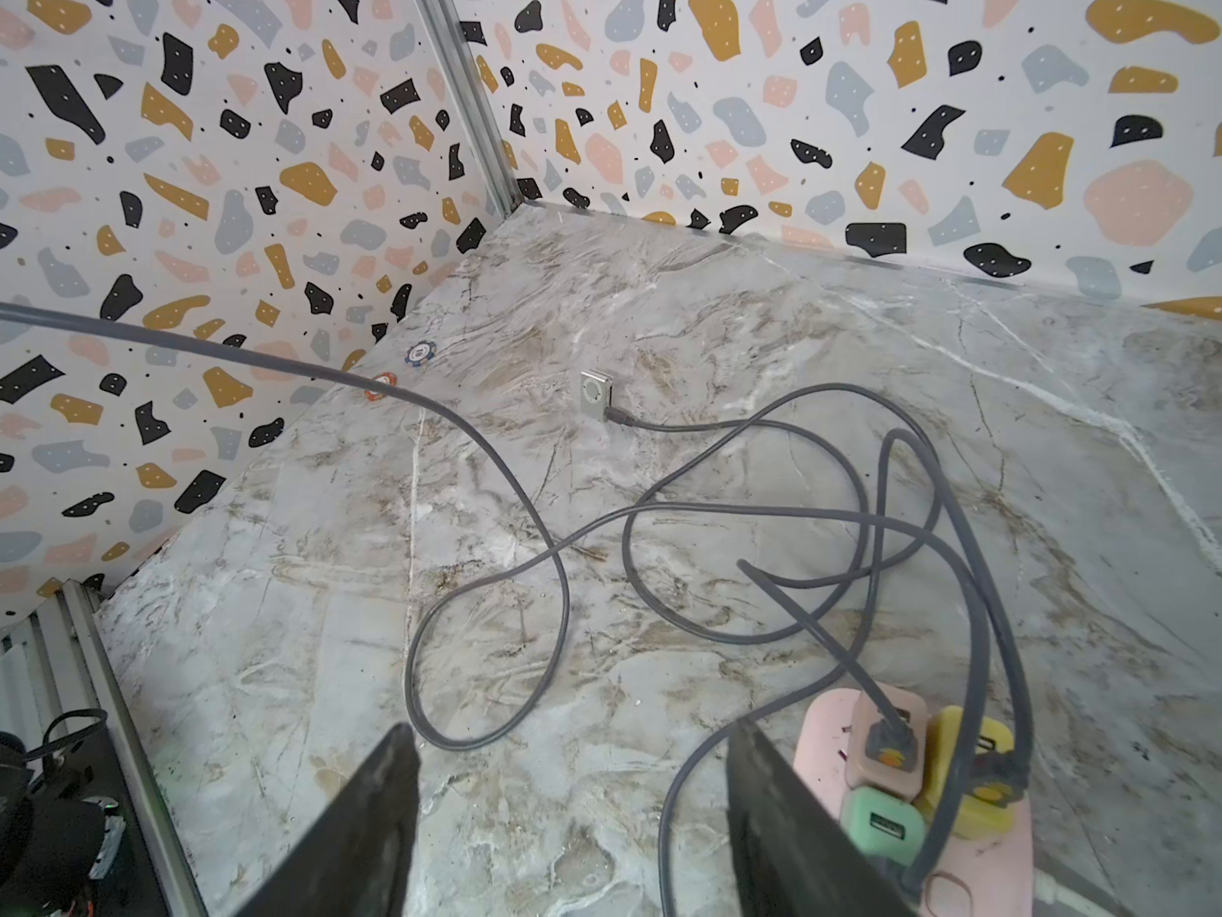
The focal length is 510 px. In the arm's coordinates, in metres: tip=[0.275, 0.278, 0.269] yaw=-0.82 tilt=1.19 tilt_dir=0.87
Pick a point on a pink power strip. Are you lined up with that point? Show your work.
Pink power strip: at (822, 738)
Where the gripper would land, going straight down: (704, 872)
Offset right in the image ≈ 0.071 m
Offset up in the image ≈ 0.050 m
Image right, in the arm's axes = (cos(yaw), sin(yaw)) = (cos(-0.82), sin(-0.82)) = (0.682, -0.731)
Image up, in the arm's axes = (-sin(yaw), cos(yaw)) = (0.731, 0.682)
Move = offset right × image right + offset up × image up = 0.071 × (0.682, -0.731) + 0.050 × (0.731, 0.682) = (0.085, -0.018) m
New position = tip + move = (0.275, 0.278) + (0.085, -0.018) = (0.360, 0.260) m
Length of the move = √(0.085² + (-0.018)²) = 0.087 m
Lined up (within 0.02 m)? 0.087 ≥ 0.02, so no
